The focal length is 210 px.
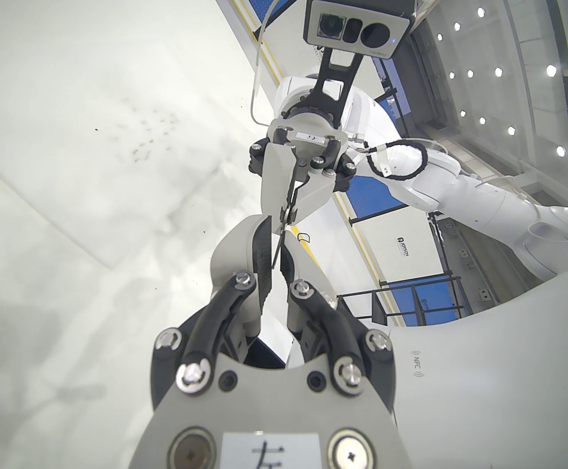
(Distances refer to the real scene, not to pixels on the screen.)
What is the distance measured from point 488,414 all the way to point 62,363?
430mm

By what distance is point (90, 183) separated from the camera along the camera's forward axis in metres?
0.195

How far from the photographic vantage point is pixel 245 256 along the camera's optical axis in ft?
0.322

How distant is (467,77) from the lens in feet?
14.508

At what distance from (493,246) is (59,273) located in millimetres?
6635

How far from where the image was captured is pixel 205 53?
1.321 feet

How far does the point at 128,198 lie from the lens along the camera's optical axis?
0.222m

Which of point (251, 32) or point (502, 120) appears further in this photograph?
point (502, 120)

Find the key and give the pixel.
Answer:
(279, 249)

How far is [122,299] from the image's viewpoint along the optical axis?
197 millimetres

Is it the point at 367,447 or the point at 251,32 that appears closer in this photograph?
the point at 367,447

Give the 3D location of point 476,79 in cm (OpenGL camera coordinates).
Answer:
(446.6, 343.5, -423.8)

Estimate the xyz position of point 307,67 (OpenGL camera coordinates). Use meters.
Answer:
(0.404, 2.143, -2.649)

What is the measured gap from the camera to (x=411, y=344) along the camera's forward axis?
12.90 inches

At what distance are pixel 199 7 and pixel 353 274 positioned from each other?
138.80 inches

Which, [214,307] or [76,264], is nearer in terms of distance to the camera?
[214,307]

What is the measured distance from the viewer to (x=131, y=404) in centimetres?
18.1

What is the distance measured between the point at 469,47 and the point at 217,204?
687.1 centimetres
